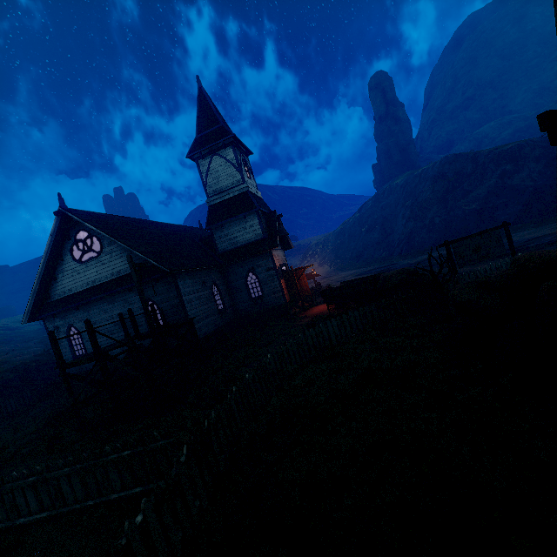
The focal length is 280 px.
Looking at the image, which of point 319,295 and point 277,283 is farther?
point 319,295

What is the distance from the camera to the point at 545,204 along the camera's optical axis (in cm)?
2902

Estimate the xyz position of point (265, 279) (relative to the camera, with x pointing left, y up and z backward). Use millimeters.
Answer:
(977, -95, -20172)

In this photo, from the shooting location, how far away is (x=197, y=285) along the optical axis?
1706 centimetres

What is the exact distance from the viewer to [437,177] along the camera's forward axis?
146 ft

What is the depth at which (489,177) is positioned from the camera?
1366 inches

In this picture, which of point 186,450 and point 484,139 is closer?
point 186,450

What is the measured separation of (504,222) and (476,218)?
2634 centimetres

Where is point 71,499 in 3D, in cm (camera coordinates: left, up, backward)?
(398, -427, -537)

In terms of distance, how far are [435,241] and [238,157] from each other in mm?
28941

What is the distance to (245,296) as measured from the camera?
20.7 m

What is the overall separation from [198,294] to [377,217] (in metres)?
48.8

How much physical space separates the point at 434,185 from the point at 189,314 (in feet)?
138

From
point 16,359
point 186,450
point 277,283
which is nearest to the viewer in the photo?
point 186,450

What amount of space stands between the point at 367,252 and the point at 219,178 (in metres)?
37.9

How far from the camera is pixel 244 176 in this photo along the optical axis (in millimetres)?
20594

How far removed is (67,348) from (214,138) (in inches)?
676

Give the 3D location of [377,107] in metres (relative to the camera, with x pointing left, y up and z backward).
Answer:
(-24.83, 42.98, -70.00)

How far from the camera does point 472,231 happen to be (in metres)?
33.4

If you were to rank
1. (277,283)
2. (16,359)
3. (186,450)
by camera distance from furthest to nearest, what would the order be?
(16,359), (277,283), (186,450)

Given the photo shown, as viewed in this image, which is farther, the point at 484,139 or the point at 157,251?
the point at 484,139

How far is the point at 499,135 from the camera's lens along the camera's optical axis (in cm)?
6506

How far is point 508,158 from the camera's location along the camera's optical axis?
111ft
